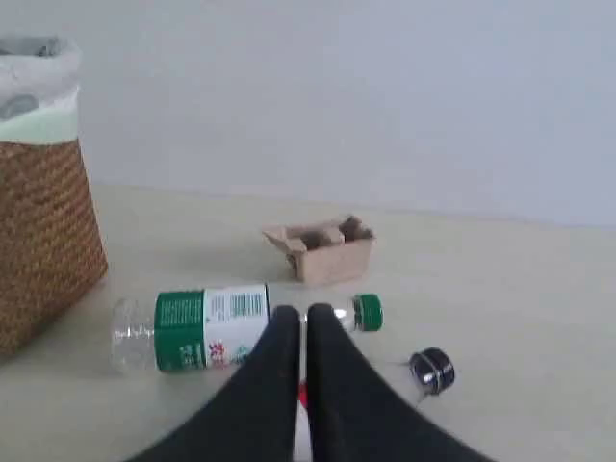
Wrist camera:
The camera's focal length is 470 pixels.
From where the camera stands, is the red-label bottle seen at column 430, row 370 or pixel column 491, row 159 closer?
The red-label bottle seen at column 430, row 370.
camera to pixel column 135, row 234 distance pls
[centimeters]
Around 61.7 cm.
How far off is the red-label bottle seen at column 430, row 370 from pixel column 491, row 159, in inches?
Around 14.4 in.
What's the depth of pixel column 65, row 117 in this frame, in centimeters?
Around 40.8 cm.
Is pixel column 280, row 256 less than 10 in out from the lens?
No.
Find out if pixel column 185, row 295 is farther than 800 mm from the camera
No.
